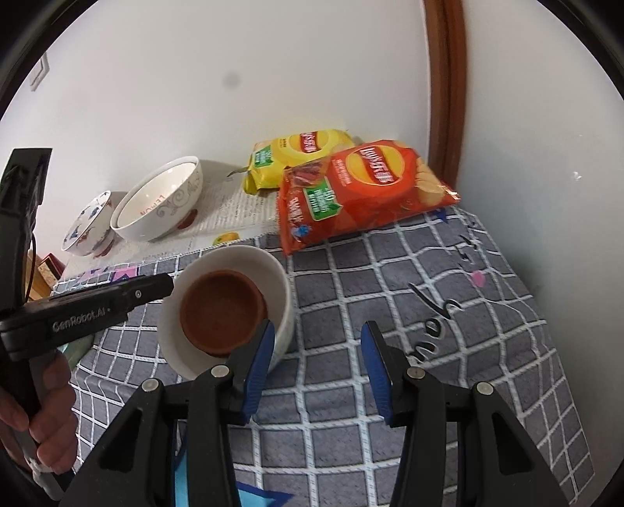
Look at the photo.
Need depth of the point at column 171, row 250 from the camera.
Approx. 11.9 in
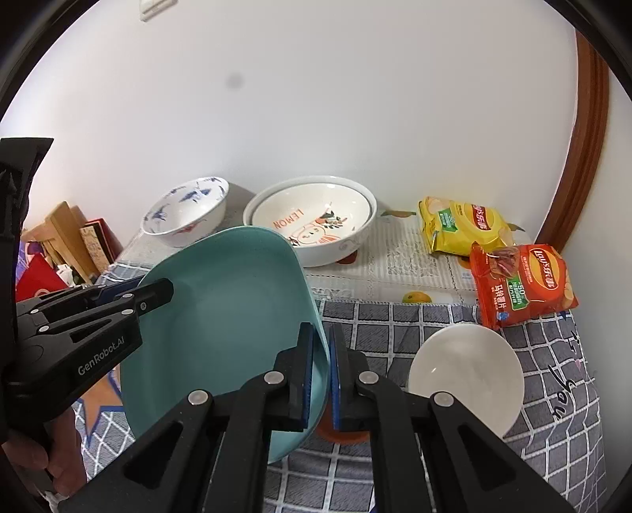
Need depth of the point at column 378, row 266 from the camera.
Approx. 13.7 in
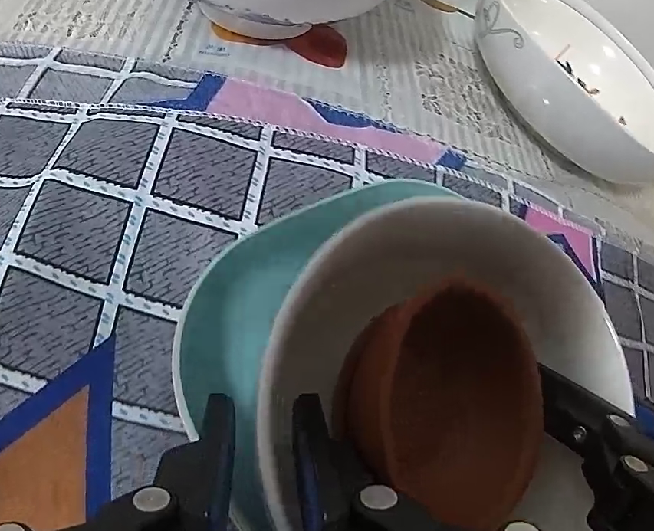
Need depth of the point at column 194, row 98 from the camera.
Approx. 8.0 in
